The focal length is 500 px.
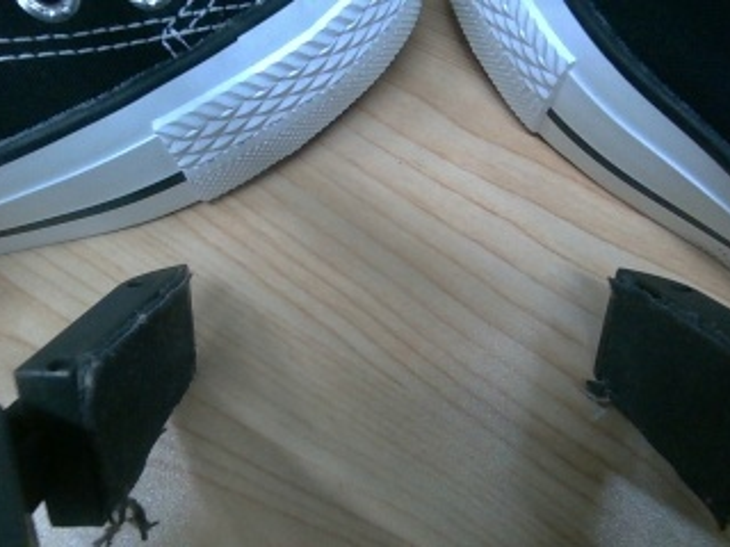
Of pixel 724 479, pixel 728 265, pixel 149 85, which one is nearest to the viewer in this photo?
pixel 724 479

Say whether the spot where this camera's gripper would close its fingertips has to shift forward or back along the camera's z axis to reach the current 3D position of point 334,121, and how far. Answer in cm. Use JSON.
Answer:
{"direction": "forward", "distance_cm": 2.0}

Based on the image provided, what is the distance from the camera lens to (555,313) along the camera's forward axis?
0.11m

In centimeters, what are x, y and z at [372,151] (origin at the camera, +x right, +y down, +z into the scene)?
(0.2, -3.2, 12.8)

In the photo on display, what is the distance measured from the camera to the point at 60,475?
5.9cm

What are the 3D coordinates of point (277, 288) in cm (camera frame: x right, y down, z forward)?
(-2.0, 0.3, 11.0)

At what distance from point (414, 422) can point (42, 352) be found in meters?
0.07

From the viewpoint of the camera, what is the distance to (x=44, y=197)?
95 millimetres

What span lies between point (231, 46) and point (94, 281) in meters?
0.06

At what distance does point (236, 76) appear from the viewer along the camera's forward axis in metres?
0.10

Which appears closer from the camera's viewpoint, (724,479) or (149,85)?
(724,479)

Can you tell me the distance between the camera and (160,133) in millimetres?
95

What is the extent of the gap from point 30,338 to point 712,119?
0.464 feet

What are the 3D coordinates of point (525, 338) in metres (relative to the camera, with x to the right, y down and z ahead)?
(0.034, 0.014, 0.107)

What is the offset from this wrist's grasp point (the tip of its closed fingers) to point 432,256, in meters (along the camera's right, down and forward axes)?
(0.011, -0.010, 0.002)

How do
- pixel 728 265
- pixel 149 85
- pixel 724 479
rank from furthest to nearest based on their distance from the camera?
pixel 728 265 → pixel 149 85 → pixel 724 479

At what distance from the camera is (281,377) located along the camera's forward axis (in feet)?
0.33

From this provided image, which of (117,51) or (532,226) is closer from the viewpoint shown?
(117,51)

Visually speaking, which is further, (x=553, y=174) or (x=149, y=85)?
(x=553, y=174)

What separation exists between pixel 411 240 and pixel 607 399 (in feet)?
0.17

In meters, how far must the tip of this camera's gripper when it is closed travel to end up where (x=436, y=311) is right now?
0.01

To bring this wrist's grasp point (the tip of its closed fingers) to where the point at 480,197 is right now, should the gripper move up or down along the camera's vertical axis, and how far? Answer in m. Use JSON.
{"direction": "up", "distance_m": 0.025}

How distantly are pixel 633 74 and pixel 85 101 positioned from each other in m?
0.10

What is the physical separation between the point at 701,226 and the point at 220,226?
107 millimetres

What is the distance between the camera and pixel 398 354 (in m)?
0.10

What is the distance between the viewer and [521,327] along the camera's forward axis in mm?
108

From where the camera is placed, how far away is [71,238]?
112mm
